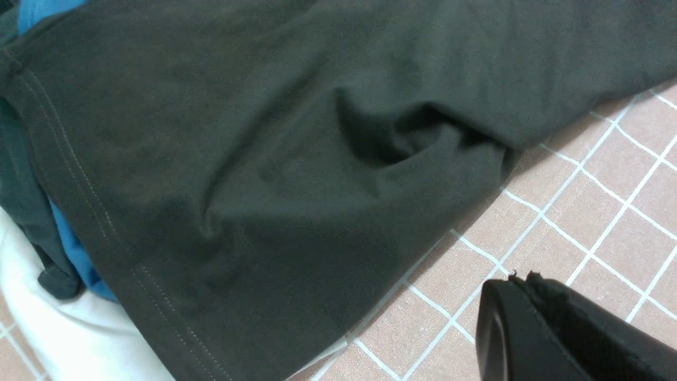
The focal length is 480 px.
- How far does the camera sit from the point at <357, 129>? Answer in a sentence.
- The z-distance from the camera to the point at <357, 129> is 31.8 centimeters.
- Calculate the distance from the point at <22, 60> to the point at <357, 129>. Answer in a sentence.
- The segment joining the point at <22, 60> and the point at <357, 129> has a length of 20.8 centimeters.
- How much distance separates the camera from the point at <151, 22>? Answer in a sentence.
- Relative to the camera, the point at <151, 22> sits at a depth of 29.7 centimeters.
